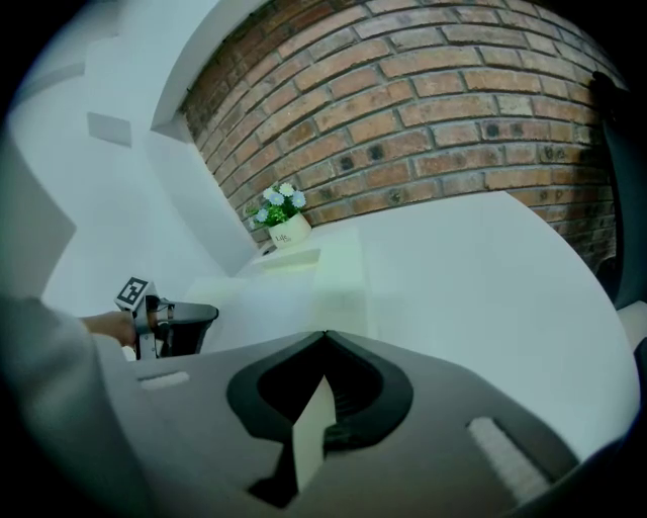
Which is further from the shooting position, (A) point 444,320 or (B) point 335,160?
(B) point 335,160

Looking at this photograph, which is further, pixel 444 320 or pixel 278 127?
pixel 278 127

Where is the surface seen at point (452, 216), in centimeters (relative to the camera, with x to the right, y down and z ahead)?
(25.5, -8.5, 25.6)

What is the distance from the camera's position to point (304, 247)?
25.8cm

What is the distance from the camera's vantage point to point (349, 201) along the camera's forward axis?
1.327 feet

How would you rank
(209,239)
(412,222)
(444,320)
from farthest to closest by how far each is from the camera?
(209,239), (412,222), (444,320)

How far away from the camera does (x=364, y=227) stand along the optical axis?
36.5 cm

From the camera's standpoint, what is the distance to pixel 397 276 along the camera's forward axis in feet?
0.716

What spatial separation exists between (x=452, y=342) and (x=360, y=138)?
40.4 cm

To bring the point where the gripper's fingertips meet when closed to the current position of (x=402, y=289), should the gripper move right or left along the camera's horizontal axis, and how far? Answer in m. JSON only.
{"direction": "right", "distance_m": 0.112}

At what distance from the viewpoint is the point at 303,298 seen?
0.245 metres

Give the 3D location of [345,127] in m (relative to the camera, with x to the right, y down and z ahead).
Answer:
(0.041, -0.297, 0.288)

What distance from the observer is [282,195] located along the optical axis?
352 mm

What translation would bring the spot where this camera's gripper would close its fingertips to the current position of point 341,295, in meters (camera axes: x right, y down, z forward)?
(0.020, -0.016, 0.038)

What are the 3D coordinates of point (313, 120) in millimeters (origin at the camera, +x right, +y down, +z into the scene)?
(-33, -328, 294)

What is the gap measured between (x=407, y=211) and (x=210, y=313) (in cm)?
45.2

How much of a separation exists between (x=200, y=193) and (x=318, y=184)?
0.473 m

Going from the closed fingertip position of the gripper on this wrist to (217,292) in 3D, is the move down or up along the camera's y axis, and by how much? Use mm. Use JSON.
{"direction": "down", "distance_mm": 40}

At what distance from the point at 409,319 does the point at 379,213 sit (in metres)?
0.293

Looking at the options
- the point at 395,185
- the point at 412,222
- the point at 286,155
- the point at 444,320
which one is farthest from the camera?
the point at 286,155

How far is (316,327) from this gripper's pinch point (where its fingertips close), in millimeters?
31

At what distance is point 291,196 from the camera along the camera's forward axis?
0.371m

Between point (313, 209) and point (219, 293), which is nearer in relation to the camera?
point (219, 293)

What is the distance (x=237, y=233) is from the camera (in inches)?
23.50

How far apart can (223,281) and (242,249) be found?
0.894 ft

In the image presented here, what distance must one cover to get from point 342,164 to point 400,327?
0.369 meters

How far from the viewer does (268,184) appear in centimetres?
44.8
